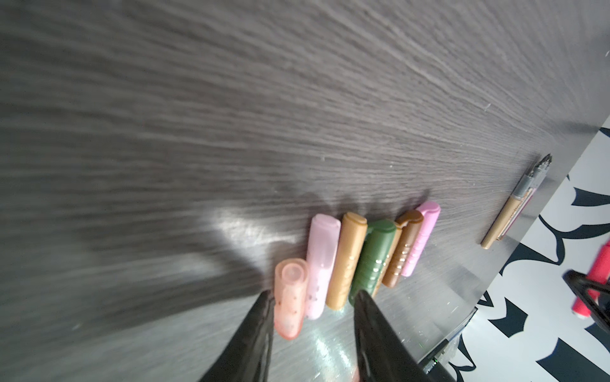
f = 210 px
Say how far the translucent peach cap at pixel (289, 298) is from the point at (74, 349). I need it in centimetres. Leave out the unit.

6.9

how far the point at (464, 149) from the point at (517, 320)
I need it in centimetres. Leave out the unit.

82.3

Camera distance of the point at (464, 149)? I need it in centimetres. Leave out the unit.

15.2

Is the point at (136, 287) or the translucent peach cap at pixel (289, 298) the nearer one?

point at (136, 287)

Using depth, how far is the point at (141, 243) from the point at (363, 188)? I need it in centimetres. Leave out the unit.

9.0

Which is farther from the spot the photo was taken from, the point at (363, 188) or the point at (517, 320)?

point at (517, 320)

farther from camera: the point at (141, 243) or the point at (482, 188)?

point at (482, 188)

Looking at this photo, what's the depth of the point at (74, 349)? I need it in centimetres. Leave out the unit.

6.6

